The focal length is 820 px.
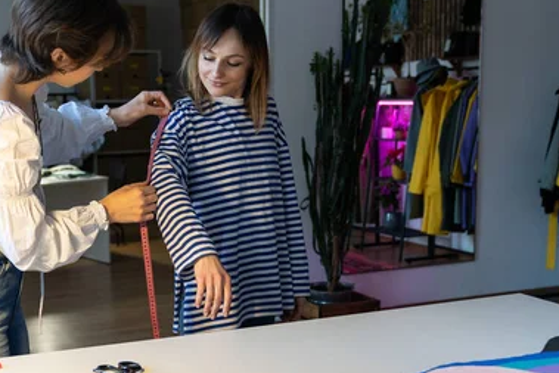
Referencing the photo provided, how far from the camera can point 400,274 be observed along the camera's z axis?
467 cm

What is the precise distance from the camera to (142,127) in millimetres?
3888

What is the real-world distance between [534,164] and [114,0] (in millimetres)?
3973

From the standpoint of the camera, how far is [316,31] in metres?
4.28

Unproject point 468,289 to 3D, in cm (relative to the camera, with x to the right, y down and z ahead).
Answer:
(111, 61, 490)

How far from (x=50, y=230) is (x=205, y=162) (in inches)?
19.9

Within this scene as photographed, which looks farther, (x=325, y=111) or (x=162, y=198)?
(x=325, y=111)

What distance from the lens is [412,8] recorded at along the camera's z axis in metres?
4.51

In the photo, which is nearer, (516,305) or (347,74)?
(516,305)

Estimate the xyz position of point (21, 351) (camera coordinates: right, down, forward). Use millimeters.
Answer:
(-549, 351, 1703)

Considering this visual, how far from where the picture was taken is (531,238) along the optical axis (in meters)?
5.10

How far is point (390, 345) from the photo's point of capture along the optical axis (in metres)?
1.55

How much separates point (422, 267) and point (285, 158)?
289 centimetres

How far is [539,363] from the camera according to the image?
1.44 metres

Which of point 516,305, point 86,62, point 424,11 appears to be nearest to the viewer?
point 86,62

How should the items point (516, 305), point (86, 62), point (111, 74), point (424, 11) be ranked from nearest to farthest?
point (86, 62)
point (516, 305)
point (111, 74)
point (424, 11)

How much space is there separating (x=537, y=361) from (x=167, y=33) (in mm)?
2868

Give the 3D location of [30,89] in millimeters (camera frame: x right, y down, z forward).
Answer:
(-494, -193, 1604)

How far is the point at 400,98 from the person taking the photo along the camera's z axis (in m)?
4.57

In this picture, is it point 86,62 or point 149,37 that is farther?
point 149,37

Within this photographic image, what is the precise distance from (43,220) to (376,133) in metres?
3.27

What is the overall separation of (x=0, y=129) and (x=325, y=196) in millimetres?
2694

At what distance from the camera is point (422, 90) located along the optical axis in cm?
465
